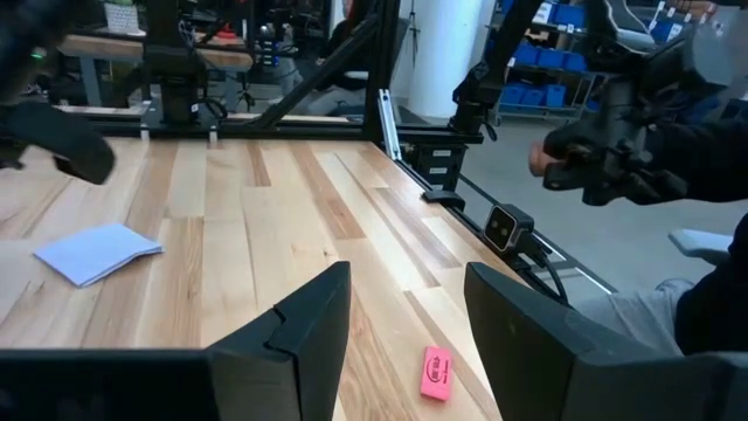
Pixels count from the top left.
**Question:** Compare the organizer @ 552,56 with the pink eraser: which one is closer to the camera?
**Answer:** pink eraser

